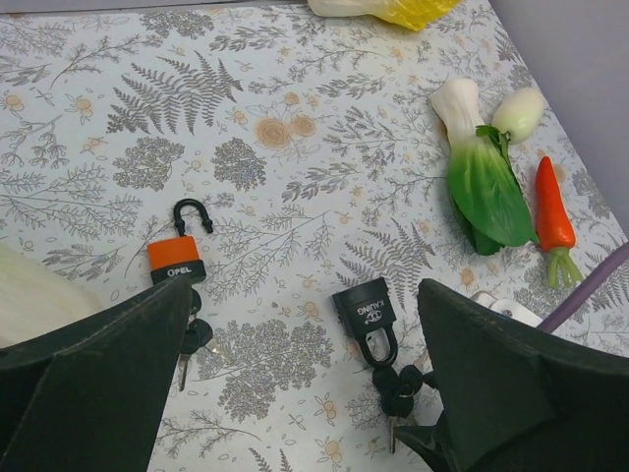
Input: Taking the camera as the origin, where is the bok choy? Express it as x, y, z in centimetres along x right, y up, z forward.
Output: (21.4, 6.8, 45.6)
